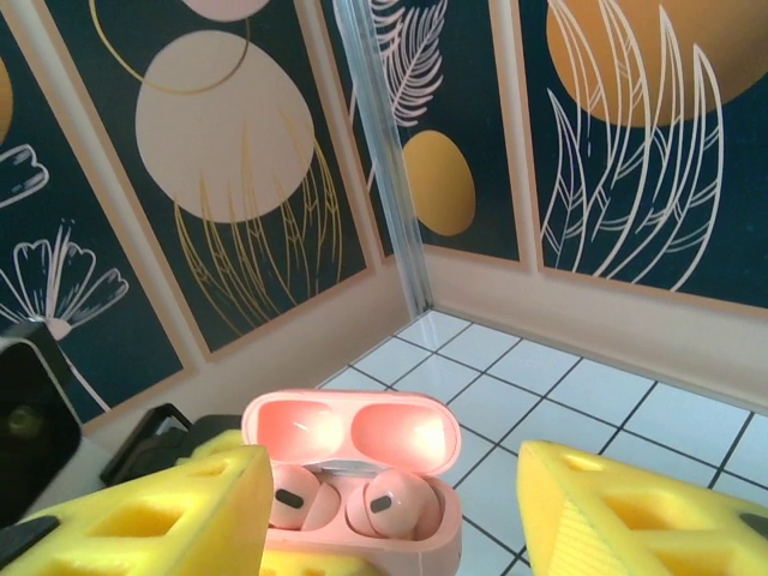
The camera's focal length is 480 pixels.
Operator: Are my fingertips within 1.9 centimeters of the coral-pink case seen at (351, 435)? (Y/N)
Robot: N
